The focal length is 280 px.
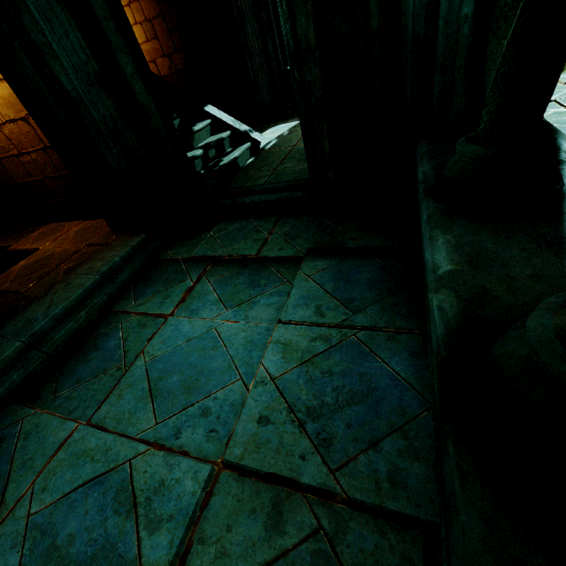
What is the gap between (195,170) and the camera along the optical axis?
3863 mm

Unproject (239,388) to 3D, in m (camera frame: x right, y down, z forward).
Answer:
(-0.26, 0.63, 1.69)

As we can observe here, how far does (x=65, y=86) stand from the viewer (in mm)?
2588

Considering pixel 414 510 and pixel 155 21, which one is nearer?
pixel 414 510

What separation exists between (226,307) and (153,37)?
28.6ft

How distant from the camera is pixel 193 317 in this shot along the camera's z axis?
229 centimetres

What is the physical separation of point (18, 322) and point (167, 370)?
1668 mm

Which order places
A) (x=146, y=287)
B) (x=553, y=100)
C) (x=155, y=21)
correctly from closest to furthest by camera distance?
(x=146, y=287), (x=553, y=100), (x=155, y=21)

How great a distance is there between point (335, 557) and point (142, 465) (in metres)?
0.99

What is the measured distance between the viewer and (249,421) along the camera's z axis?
1.47m

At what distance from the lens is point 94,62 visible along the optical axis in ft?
8.46

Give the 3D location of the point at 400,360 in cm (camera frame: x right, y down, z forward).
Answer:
(63, 42, 153)

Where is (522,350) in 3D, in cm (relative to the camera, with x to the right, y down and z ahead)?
(44, 12, 52)

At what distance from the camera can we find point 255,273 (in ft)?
8.52

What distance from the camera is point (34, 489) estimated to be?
148 cm

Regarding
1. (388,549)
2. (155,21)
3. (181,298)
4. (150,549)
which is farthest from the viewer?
(155,21)

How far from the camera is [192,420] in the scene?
63.1 inches

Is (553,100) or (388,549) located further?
(553,100)

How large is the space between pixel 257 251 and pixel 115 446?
1.85 meters

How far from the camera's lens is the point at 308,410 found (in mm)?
1443

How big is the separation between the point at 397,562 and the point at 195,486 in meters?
0.87

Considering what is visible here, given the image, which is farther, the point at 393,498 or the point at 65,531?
the point at 65,531

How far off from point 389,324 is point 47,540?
6.57ft
